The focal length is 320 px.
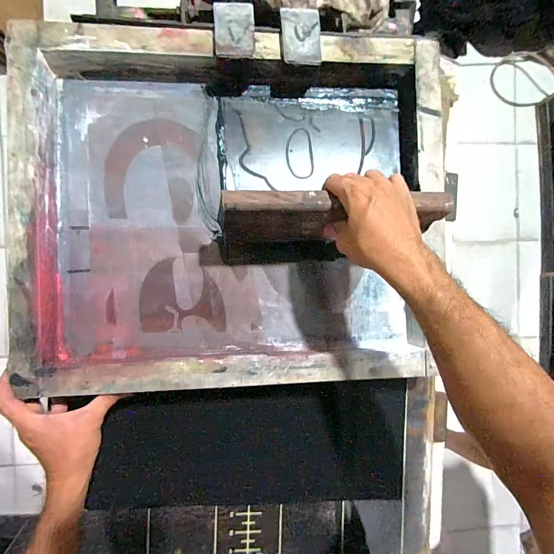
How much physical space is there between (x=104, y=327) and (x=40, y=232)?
0.467ft

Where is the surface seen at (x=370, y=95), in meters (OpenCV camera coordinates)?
(0.141, -0.274, 0.513)

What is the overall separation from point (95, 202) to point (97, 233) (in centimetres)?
4.4

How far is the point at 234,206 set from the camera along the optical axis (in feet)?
1.153

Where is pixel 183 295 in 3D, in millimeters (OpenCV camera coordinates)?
(-134, 28, 447)

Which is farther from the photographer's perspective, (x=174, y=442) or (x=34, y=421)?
(x=174, y=442)

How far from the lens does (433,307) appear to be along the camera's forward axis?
0.960 ft

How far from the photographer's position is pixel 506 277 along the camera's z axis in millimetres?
1355

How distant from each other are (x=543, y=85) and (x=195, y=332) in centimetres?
166.7

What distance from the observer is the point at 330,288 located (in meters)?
0.476

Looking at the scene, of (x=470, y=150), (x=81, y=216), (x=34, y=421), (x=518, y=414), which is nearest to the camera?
(x=518, y=414)

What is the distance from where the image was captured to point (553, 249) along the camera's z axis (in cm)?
132.3

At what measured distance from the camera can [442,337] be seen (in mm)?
293

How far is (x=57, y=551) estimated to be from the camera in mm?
301

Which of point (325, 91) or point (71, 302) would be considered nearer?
point (71, 302)

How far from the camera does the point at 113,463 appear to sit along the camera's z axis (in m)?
0.467

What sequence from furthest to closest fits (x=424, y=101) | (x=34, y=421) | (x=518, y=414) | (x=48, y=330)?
(x=424, y=101) > (x=48, y=330) > (x=34, y=421) > (x=518, y=414)

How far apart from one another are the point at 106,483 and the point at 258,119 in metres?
0.592

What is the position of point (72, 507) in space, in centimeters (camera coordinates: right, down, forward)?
(-22.8, 25.7, 33.1)

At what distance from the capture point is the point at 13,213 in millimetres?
390

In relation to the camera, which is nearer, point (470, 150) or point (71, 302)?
point (71, 302)

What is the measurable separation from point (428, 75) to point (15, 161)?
1.849 feet

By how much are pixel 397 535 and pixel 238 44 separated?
766mm
